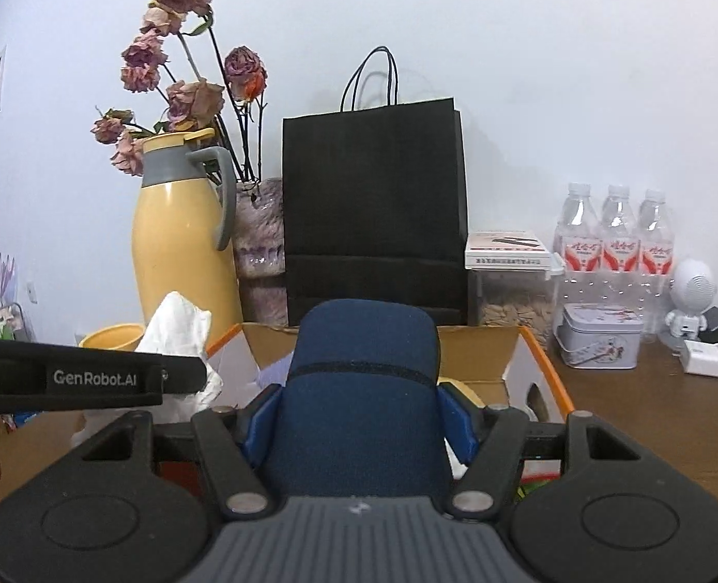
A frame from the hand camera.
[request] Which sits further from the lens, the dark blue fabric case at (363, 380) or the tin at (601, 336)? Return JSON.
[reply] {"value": "tin"}
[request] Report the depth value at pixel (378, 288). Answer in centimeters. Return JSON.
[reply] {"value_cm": 52.0}
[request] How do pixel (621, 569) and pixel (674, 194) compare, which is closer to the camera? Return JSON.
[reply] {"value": "pixel (621, 569)"}
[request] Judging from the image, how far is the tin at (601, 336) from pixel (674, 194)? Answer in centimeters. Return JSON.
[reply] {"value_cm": 27.4}
